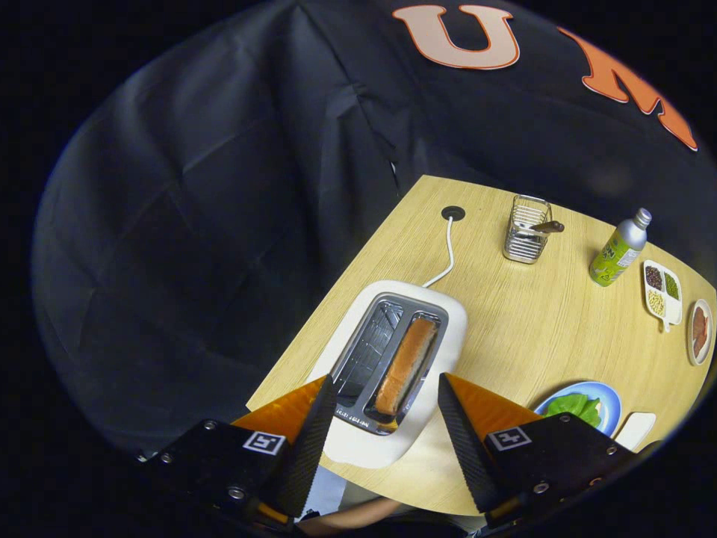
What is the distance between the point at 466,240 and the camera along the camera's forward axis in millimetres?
462

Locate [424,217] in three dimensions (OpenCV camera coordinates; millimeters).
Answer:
(149, -136, 538)

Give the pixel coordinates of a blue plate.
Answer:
(609, 403)

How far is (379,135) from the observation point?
30.10 inches

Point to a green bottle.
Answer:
(618, 250)

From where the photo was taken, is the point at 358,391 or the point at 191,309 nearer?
the point at 358,391

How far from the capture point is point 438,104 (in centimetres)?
55.7

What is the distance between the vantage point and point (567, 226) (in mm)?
396

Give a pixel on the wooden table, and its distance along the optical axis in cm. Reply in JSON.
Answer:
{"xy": [535, 329], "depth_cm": 30.8}

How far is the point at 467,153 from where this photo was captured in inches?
25.96

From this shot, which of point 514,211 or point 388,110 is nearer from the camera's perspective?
point 514,211

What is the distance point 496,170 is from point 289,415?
830 millimetres

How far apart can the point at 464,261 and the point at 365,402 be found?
13.69 inches

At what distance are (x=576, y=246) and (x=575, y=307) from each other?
169 millimetres

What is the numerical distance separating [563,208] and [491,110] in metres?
0.36

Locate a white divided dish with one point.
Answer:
[662,293]

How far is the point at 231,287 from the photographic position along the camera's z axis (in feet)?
2.09

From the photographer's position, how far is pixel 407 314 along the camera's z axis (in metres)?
0.24

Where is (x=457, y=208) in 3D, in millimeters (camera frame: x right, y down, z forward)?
(228, -164, 524)

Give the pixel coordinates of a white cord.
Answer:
(449, 239)

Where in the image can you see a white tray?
(637,429)

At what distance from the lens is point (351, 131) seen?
0.73 m
